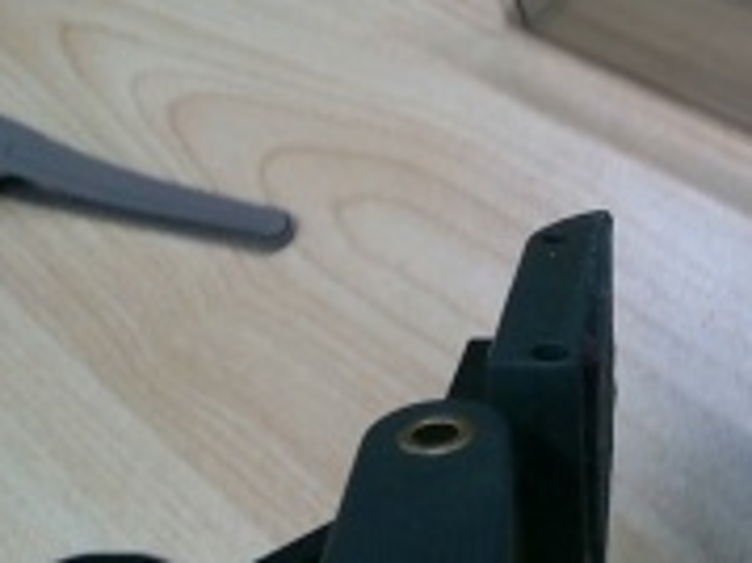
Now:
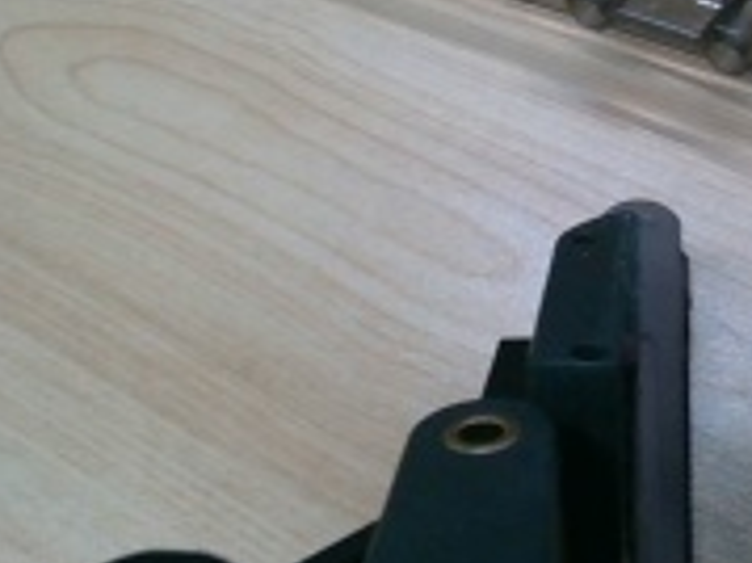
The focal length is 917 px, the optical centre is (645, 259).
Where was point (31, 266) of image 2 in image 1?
[286, 457]
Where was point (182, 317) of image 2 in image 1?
hidden
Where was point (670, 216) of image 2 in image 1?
out of view
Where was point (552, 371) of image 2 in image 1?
on the gripper
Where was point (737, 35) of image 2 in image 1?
out of view
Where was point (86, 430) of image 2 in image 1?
out of view
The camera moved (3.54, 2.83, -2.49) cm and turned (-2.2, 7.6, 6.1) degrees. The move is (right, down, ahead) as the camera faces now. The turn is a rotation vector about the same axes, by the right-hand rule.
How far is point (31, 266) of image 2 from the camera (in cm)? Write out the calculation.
Same point in image 1: (286, 457)
Lens distortion: small
Without the rotation = (286, 457) rotated by (2.2, -7.6, -6.1) degrees = (164, 477)
Parallax in y = 477 - 266 = 211 px
Pixels from centre = 477 - 259 = 218 px
Depth = (focal length * move down - pixels from centre * move ahead) / parallax = (917 * 2.83 - 218 * (-2.49)) / 211 = (2595.11 - (-542.82)) / 211 = 3137.93 / 211 = 14.9 cm
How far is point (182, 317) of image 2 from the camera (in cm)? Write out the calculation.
Same point in image 1: hidden, so can't triangulate
Estimated depth ~ 14.0 cm
